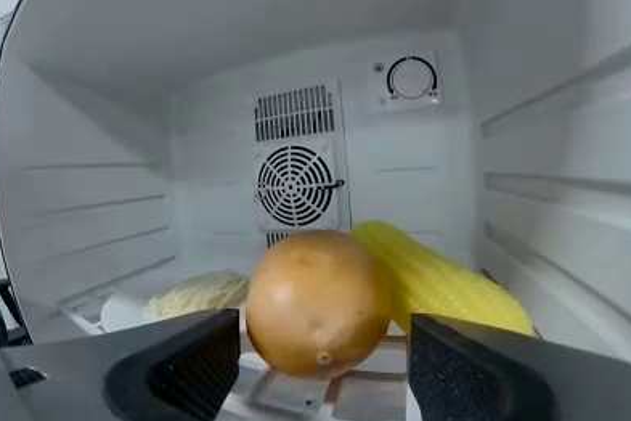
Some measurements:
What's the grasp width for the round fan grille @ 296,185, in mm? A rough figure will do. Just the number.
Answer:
81
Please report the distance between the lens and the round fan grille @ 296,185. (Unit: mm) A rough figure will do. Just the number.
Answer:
234
